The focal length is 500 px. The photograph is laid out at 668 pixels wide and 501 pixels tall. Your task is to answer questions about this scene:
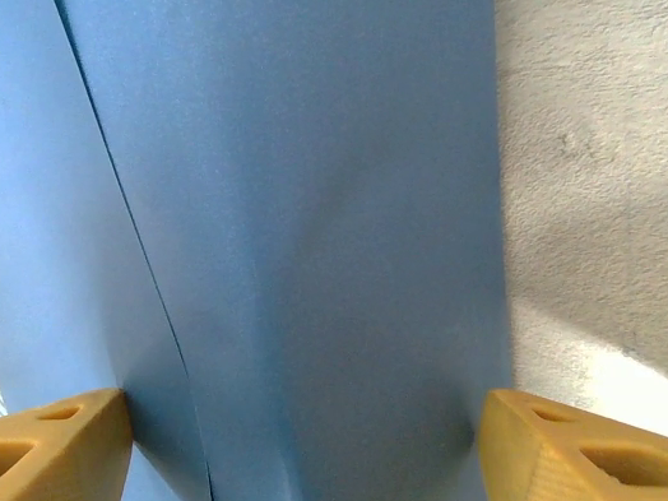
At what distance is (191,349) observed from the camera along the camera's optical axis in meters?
0.073

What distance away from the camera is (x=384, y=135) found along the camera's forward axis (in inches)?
2.87

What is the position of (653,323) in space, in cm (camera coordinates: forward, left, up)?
(9.7, -5.9, -1.3)

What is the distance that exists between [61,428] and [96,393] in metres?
0.013

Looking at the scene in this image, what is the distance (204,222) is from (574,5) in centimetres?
7.4

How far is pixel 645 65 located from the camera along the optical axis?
0.275 ft

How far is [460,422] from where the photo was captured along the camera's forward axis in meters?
0.098

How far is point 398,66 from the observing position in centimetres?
7.2

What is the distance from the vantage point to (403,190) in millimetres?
78

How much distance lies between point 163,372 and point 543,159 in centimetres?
8.0

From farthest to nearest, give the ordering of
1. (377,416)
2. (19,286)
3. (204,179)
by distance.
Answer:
(19,286)
(377,416)
(204,179)

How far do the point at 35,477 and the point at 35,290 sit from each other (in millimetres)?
55

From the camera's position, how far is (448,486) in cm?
9.8

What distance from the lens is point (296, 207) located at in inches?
2.51

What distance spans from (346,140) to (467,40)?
0.033 m

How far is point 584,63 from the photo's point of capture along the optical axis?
0.089 meters

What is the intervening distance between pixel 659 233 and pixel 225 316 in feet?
0.253

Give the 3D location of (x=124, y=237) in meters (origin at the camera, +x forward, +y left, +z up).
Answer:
(0.074, 0.032, 0.002)

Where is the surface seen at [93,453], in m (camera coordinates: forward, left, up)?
(0.077, 0.038, -0.032)

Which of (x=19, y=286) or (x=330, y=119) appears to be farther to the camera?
(x=19, y=286)

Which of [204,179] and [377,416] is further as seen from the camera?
[377,416]

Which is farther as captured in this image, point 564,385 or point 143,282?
point 564,385

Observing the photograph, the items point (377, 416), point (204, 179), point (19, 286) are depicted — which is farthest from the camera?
point (19, 286)
